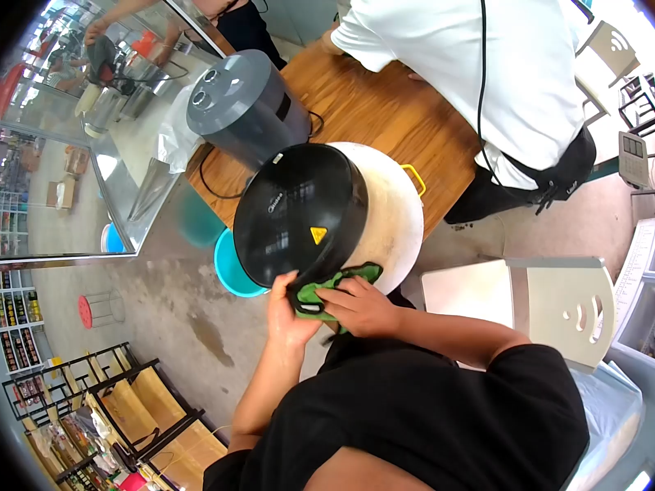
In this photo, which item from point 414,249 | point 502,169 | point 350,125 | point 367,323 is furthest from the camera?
point 350,125

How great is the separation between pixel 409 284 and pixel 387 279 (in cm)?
76.2

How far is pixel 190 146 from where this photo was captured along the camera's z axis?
52.4 cm

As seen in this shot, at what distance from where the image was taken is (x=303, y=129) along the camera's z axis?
0.635m

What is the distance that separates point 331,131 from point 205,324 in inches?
60.65

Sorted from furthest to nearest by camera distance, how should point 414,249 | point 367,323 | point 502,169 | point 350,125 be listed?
point 350,125 > point 414,249 > point 502,169 > point 367,323

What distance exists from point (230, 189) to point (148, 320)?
5.333ft

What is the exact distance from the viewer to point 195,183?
29.10 inches

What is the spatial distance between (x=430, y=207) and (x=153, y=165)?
91.0 centimetres

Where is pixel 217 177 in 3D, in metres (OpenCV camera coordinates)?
(-0.353, -0.218, 0.729)

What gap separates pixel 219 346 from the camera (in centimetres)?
154.2

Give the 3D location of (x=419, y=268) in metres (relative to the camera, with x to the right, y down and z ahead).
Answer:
(0.503, 0.125, 1.311)

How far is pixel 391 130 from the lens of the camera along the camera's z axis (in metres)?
0.613

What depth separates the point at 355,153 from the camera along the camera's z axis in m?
0.587

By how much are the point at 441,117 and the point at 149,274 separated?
2099mm

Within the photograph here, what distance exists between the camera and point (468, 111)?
1.169 ft

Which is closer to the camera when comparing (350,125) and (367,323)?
(367,323)

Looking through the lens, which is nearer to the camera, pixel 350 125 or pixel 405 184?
pixel 405 184

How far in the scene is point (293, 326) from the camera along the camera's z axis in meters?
0.352

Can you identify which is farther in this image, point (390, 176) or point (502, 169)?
point (390, 176)

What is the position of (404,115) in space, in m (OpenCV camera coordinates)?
(0.210, -0.364, 0.610)

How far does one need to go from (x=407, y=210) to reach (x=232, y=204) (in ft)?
1.630

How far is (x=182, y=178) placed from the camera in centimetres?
73.4
